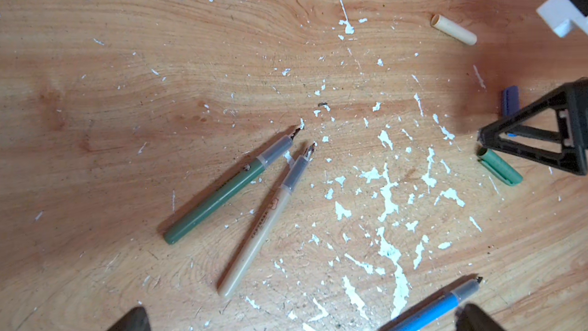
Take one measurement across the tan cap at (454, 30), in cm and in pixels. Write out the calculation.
True size: about 6.0 cm
Edge pixels: (430, 18), (476, 41)
Apparent size = sqrt((476 - 430)^2 + (41 - 18)^2) = 51 px
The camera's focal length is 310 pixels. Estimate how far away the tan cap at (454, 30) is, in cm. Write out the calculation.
Depth = focal length * true size / apparent size = 310 * 6.0 / 51 = 36.5 cm
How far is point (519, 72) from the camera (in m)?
0.39
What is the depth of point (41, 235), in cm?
18.4
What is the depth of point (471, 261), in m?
0.30
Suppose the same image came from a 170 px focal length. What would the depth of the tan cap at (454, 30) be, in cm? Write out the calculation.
Depth = focal length * true size / apparent size = 170 * 6.0 / 51 = 20.0 cm
